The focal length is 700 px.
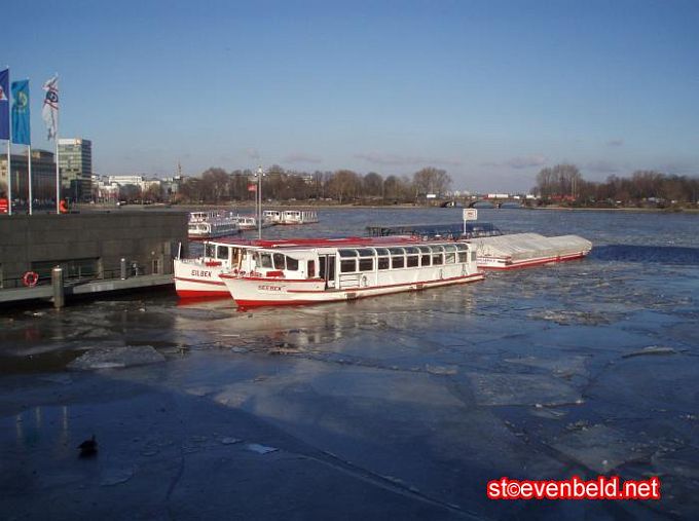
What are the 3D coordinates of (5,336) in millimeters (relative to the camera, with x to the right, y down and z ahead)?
(-11950, 2644, 24438)

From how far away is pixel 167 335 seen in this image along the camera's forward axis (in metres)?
25.2

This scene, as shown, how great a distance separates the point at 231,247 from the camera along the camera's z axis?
113 feet

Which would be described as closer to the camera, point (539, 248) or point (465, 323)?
point (465, 323)

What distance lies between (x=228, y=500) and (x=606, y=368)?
13.6 metres

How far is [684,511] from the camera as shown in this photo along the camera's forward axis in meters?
11.4

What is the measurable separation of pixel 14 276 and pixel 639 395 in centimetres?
2506

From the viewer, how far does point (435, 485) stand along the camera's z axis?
12125 millimetres

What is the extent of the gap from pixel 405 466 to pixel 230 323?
16180 millimetres

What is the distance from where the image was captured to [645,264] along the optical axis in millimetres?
56312

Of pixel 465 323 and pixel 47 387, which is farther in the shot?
pixel 465 323

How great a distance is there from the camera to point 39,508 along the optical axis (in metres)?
11.2

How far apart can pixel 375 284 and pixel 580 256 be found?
111 feet

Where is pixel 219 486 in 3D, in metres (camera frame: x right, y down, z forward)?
(-2.22, 3.86, 12.00)

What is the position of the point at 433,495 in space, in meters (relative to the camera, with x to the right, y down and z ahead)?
(1.39, 3.92, 11.70)

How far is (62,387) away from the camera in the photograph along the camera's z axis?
18.0m

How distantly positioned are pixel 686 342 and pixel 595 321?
4.62 m

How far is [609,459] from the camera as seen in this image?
1355 cm

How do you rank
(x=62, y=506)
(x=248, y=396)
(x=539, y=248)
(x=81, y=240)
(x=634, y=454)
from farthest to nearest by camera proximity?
(x=539, y=248) > (x=81, y=240) > (x=248, y=396) > (x=634, y=454) > (x=62, y=506)

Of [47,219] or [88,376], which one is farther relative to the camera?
[47,219]

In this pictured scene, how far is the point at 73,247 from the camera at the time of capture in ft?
107

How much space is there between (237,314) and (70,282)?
27.7ft

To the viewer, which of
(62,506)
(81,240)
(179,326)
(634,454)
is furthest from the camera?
(81,240)
